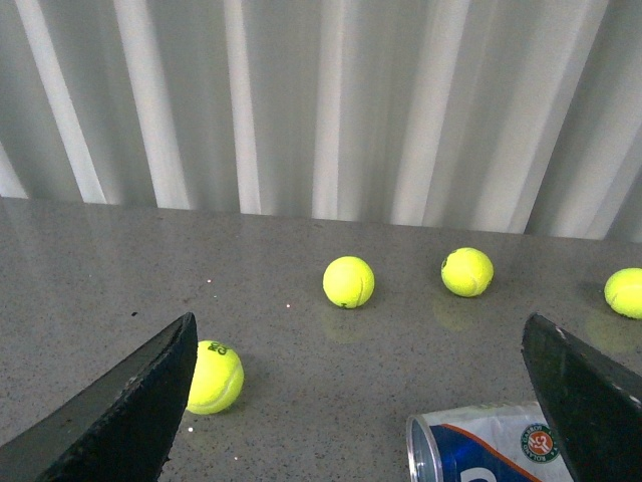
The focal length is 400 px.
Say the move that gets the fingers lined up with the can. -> 4.8 inches to the right / 7.4 inches down
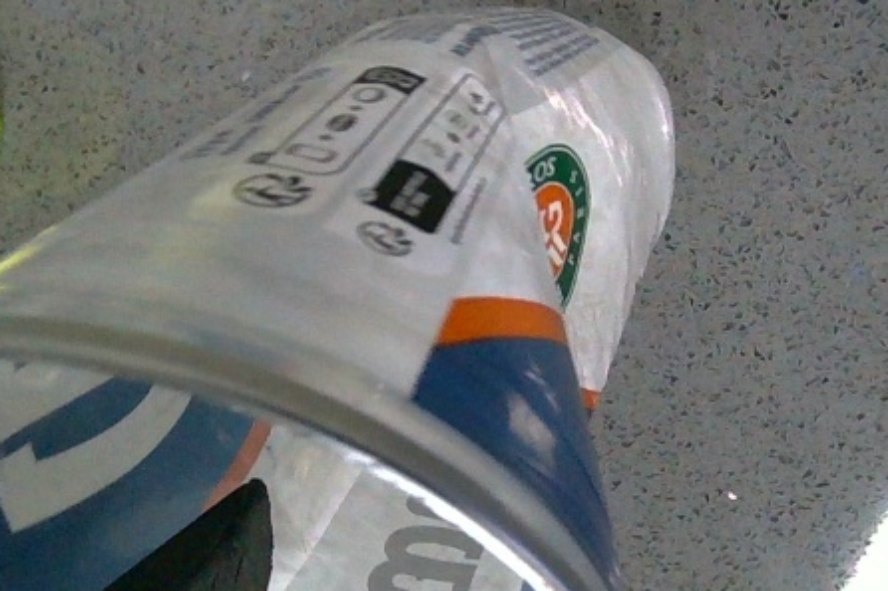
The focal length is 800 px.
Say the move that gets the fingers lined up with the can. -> 0.9 inches to the left / 1.6 inches up
